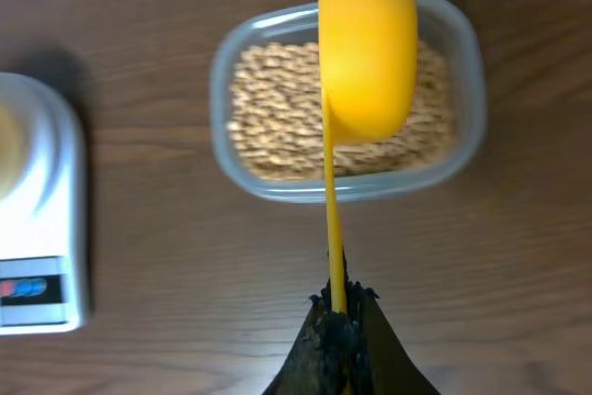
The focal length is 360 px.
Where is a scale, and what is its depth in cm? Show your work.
Pixel: (35, 218)
Edges: (37, 81), (37, 333)
Apparent size = 333 - 81 = 252 px
True size ≈ 20.6 cm
Distance = focal length · true size / apparent size = 360 · 20.6 / 252 = 29.4 cm
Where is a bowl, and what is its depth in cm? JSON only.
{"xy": [286, 26], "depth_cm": 22.3}
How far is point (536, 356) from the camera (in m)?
0.24
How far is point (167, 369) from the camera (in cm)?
28.2
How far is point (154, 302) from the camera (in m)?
0.29
